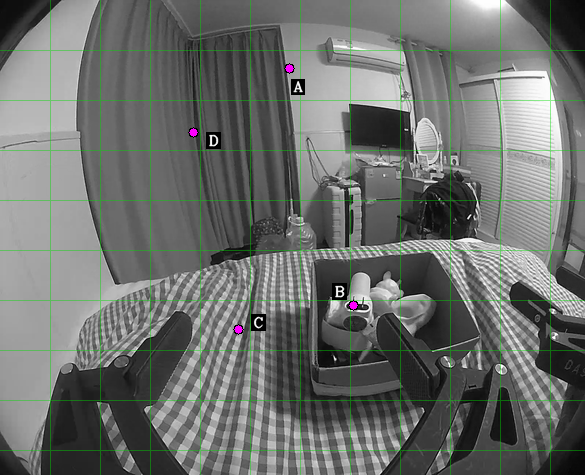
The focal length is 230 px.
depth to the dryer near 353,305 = 280 mm
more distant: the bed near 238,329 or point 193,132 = point 193,132
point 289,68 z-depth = 1741 mm
